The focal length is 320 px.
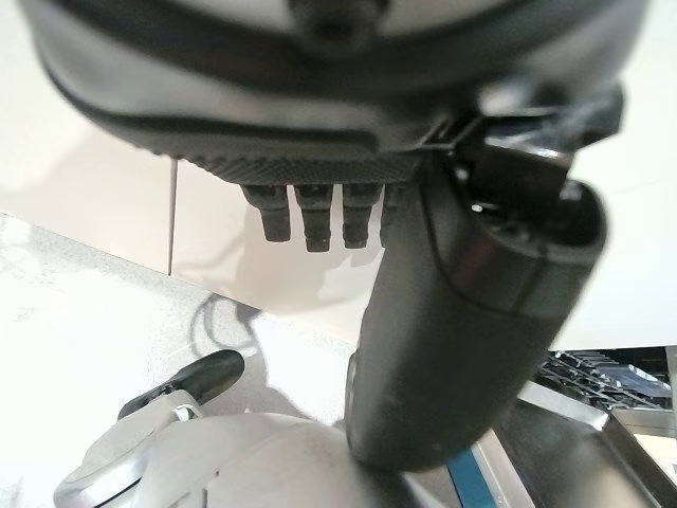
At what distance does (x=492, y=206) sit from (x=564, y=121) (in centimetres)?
1.6

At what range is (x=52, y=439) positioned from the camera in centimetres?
50.9

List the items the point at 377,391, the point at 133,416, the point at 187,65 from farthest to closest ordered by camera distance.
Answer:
the point at 133,416 → the point at 377,391 → the point at 187,65

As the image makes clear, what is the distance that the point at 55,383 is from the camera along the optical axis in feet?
1.706

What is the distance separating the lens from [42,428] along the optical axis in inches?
19.94

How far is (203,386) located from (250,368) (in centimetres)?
12.8

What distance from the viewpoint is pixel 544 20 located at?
4.2cm

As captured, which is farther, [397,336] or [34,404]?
[34,404]

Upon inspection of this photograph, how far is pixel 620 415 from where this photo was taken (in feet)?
2.772

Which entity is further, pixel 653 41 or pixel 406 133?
pixel 653 41

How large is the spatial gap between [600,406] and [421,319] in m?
1.050

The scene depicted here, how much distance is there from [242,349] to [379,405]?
1.969ft

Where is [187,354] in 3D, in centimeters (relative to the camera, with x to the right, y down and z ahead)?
(-30.4, 15.7, 58.7)

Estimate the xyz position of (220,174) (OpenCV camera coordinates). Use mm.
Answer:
(-32, -22, 76)

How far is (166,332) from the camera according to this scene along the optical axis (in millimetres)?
579

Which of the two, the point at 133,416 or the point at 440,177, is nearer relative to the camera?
the point at 440,177

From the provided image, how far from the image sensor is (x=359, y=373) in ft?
0.277

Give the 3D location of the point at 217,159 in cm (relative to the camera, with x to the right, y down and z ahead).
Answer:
(-2.9, -2.2, 6.7)

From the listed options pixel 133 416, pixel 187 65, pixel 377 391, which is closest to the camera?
pixel 187 65

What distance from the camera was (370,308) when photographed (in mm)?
78

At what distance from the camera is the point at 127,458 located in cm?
23.3
